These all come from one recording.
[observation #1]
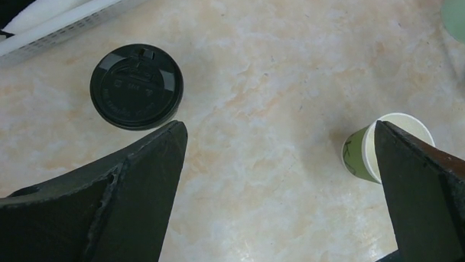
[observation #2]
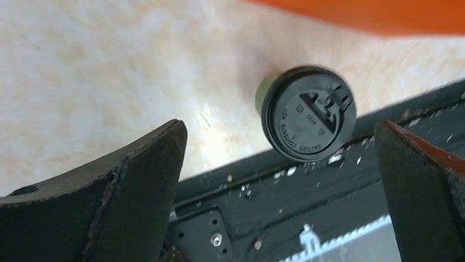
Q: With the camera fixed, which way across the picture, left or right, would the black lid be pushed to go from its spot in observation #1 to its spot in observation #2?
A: right
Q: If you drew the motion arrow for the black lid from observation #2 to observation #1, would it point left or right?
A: left
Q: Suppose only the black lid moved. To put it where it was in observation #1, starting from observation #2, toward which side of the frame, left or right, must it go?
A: left
